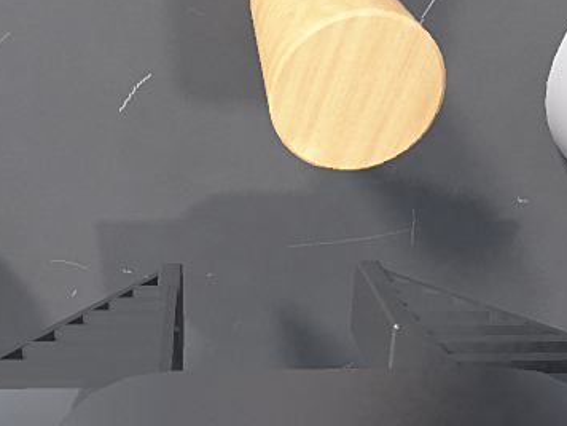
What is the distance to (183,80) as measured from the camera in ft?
0.493

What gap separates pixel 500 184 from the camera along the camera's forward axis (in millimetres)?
178

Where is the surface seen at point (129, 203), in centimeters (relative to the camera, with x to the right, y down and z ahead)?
(-4.4, -0.3, 16.9)

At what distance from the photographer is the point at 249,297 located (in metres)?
0.194

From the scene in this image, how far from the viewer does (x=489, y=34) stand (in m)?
0.153

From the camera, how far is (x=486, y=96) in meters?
0.162

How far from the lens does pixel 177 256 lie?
182 mm

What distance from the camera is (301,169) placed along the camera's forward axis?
16.9 cm

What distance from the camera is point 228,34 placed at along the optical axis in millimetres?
145
